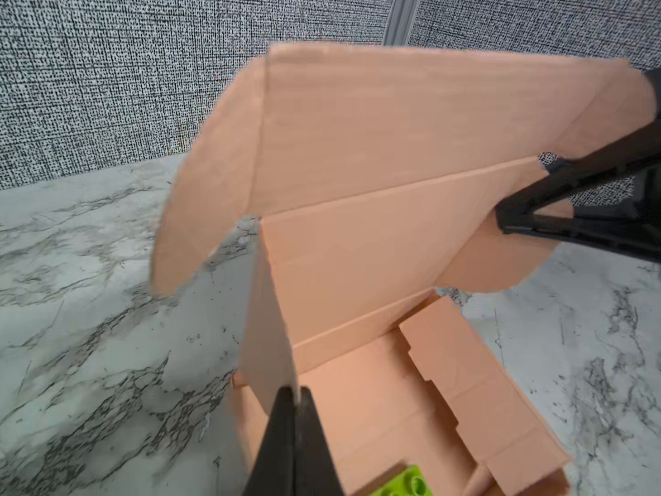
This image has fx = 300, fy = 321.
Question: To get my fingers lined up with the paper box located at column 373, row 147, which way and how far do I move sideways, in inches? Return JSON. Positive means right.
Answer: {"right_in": 1.0}

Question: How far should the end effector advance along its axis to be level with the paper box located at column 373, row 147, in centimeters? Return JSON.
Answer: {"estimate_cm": 2.7}

